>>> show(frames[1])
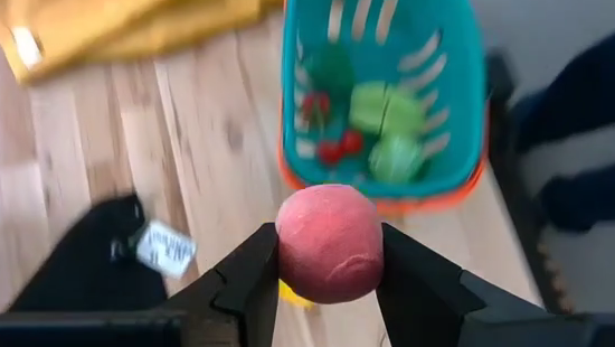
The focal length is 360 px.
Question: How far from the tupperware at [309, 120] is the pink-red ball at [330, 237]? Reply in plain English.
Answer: The estimated distance from the tupperware at [309, 120] to the pink-red ball at [330, 237] is 0.284 metres.

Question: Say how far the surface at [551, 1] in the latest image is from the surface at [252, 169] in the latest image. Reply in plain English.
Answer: The segment joining the surface at [551, 1] in the latest image and the surface at [252, 169] in the latest image has a length of 1.719 metres.

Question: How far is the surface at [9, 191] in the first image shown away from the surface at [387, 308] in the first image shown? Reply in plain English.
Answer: The surface at [387, 308] in the first image shown lies at a distance from the surface at [9, 191] in the first image shown of about 0.408 metres.

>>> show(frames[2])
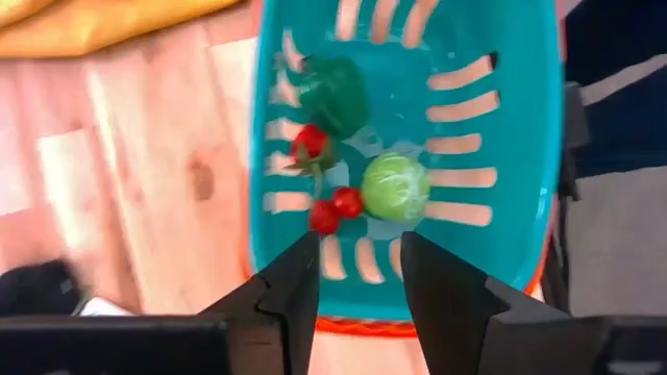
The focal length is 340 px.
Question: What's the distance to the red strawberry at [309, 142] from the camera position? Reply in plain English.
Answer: The photo places the red strawberry at [309, 142] at a depth of 0.240 metres.

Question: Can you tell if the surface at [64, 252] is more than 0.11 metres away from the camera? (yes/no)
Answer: yes

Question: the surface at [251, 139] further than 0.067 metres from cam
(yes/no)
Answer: yes

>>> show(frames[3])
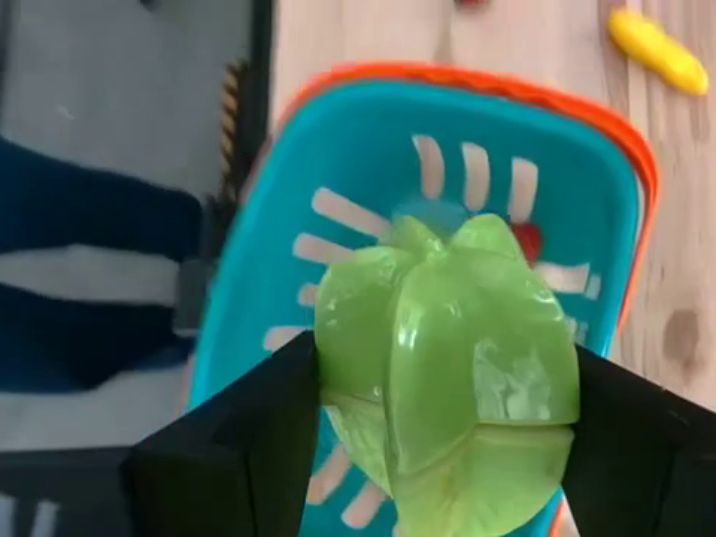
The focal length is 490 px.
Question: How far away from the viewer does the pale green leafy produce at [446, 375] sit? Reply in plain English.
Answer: The camera is separated from the pale green leafy produce at [446, 375] by 0.083 metres.

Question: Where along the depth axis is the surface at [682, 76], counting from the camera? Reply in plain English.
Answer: In this image, the depth of the surface at [682, 76] is roughly 0.248 metres.

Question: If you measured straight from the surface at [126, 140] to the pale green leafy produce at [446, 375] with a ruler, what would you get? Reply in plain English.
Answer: The Euclidean distance from the surface at [126, 140] to the pale green leafy produce at [446, 375] measures 1.607 metres.

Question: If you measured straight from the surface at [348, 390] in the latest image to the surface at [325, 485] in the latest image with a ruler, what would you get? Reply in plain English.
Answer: Taking depth into account, the surface at [348, 390] in the latest image and the surface at [325, 485] in the latest image are 0.201 metres apart.

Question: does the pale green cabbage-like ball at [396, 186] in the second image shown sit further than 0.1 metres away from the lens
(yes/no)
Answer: yes

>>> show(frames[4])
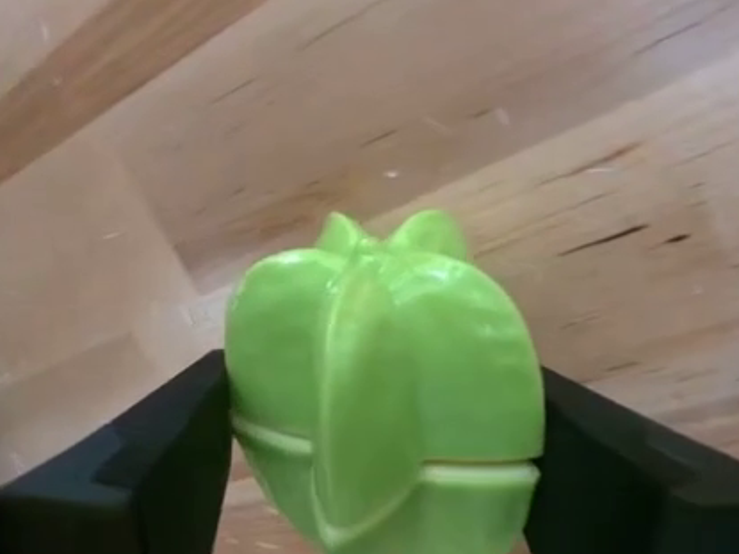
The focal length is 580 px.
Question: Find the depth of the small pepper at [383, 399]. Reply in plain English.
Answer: The estimated depth of the small pepper at [383, 399] from the camera is 0.083 metres.

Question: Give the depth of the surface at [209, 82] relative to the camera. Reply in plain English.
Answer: The depth of the surface at [209, 82] is 0.110 metres.

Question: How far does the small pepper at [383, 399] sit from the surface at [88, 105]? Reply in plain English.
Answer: Taking depth into account, the surface at [88, 105] and the small pepper at [383, 399] are 0.088 metres apart.

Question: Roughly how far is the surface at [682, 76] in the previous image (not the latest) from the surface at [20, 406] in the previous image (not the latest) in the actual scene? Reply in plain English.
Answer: A straight line from the surface at [682, 76] in the previous image (not the latest) to the surface at [20, 406] in the previous image (not the latest) would be 1.882 metres long.

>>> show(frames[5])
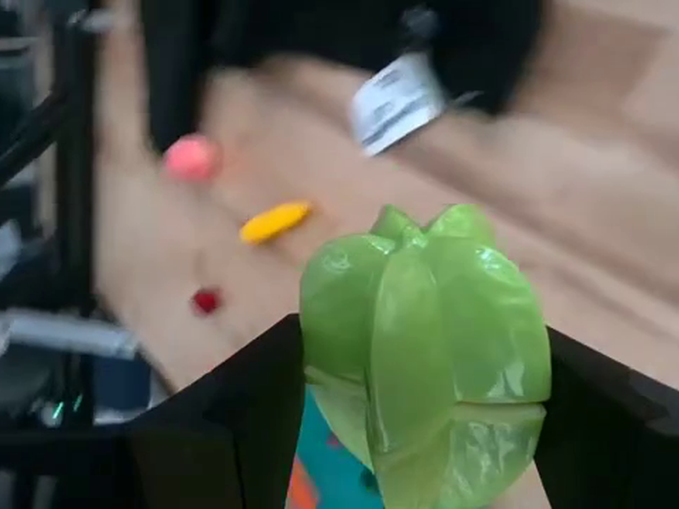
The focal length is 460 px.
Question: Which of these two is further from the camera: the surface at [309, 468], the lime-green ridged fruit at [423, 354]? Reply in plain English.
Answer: Between the lime-green ridged fruit at [423, 354] and the surface at [309, 468], the one that lies farther from the camera is the surface at [309, 468].

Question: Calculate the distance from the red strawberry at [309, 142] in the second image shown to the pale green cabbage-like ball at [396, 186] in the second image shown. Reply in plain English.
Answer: The vector from the red strawberry at [309, 142] in the second image shown to the pale green cabbage-like ball at [396, 186] in the second image shown has a length of 0.069 metres.

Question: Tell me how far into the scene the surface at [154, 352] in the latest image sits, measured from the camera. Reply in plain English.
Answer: Seen from the camera, the surface at [154, 352] in the latest image lies at a depth of 0.486 metres.

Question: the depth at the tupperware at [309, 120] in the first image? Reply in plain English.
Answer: The tupperware at [309, 120] in the first image has a depth from the camera of 0.369 metres.

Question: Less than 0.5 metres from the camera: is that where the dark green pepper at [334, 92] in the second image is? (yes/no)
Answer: yes

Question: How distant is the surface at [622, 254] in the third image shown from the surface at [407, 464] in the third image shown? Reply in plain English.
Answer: The segment joining the surface at [407, 464] in the third image shown and the surface at [622, 254] in the third image shown has a length of 0.127 metres.

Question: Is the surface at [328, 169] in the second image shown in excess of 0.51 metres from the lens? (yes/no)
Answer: no

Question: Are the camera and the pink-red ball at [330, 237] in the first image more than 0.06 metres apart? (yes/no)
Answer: yes

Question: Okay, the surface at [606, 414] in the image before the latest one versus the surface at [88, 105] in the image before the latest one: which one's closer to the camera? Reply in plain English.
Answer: For the surface at [606, 414] in the image before the latest one versus the surface at [88, 105] in the image before the latest one, closer to the camera is the surface at [606, 414] in the image before the latest one.

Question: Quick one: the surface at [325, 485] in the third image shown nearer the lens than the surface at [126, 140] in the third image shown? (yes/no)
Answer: yes

